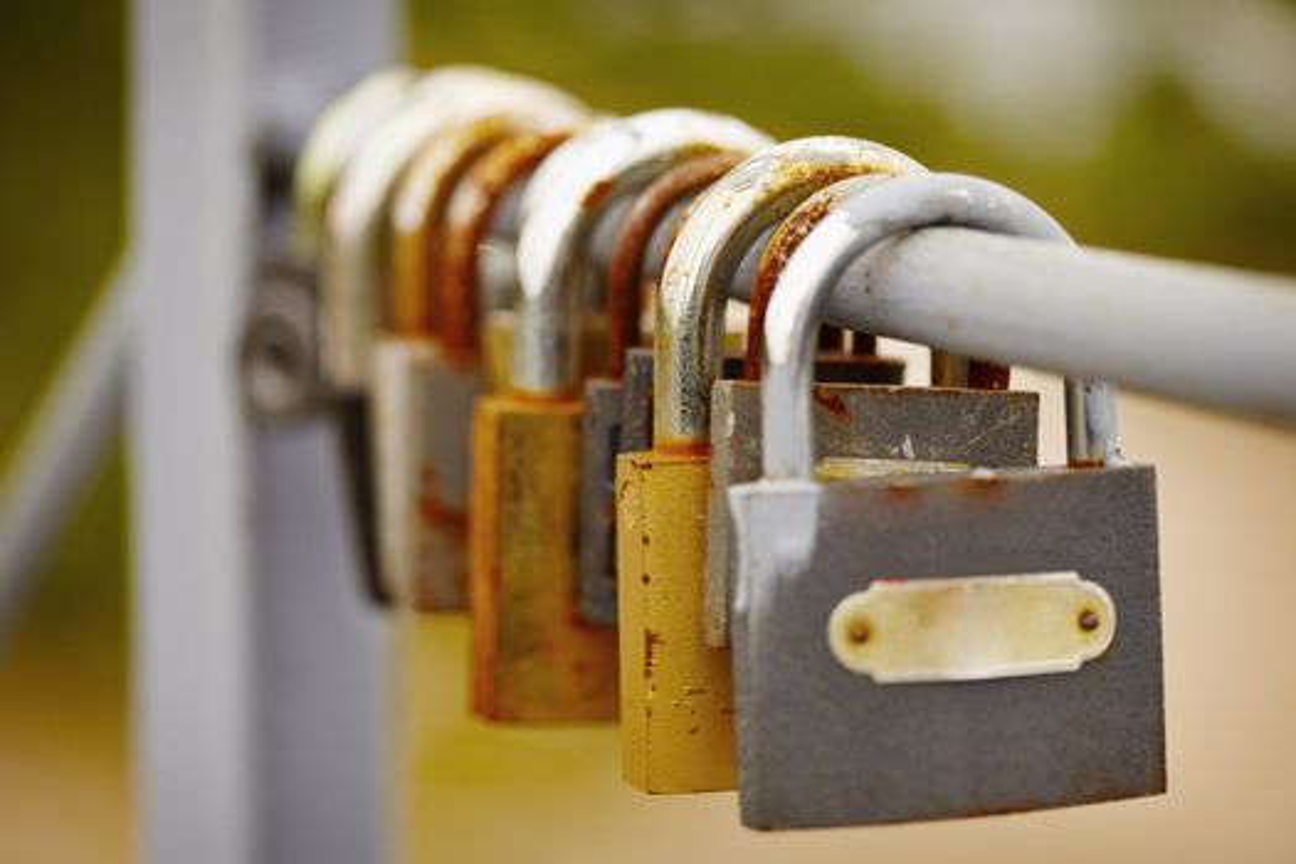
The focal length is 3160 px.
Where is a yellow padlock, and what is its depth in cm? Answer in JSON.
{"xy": [682, 475], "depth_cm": 39.2}
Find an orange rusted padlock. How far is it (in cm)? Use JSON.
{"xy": [549, 428], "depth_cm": 45.5}
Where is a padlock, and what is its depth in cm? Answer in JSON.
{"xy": [939, 591], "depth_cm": 36.4}
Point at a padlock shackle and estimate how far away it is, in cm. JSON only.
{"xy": [845, 253], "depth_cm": 35.9}
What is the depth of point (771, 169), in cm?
38.8
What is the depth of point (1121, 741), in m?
0.376
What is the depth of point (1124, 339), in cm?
32.5
